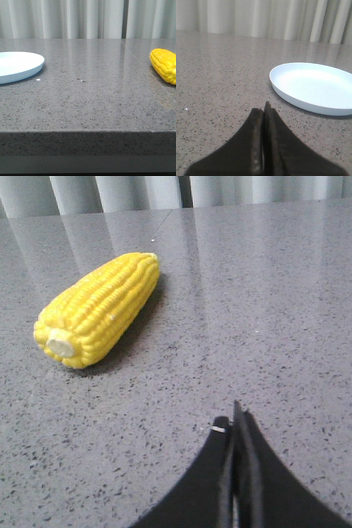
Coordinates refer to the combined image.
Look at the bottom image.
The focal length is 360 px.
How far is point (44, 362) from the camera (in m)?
0.269
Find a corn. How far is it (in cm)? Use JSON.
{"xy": [99, 309], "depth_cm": 24.6}
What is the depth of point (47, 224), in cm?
65.1
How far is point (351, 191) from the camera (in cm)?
70.0
